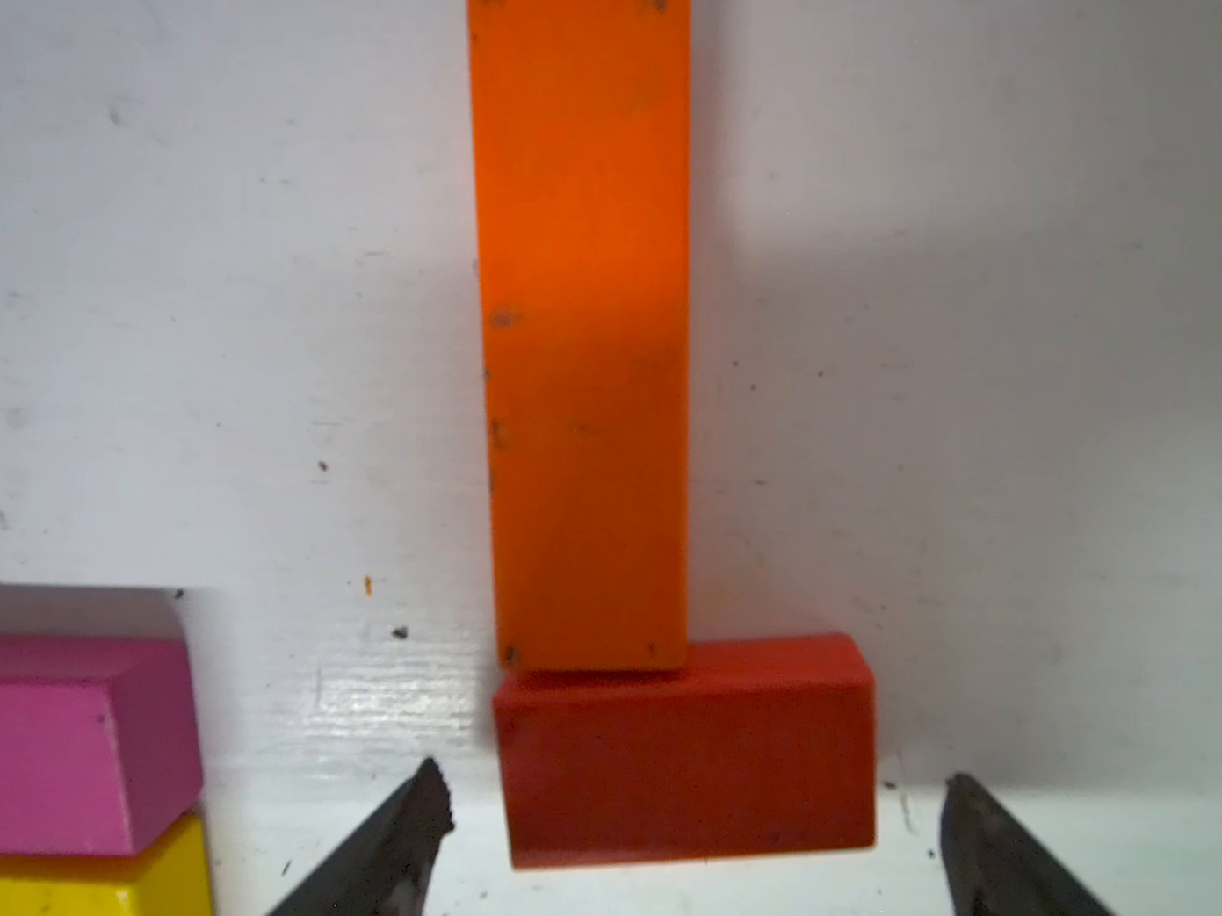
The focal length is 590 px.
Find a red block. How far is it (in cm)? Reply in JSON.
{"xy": [683, 753], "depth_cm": 9.3}
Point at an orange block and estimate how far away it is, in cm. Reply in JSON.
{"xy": [583, 313], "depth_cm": 8.4}
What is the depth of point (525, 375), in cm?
8.5
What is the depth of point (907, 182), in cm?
9.3
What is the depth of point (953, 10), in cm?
8.9
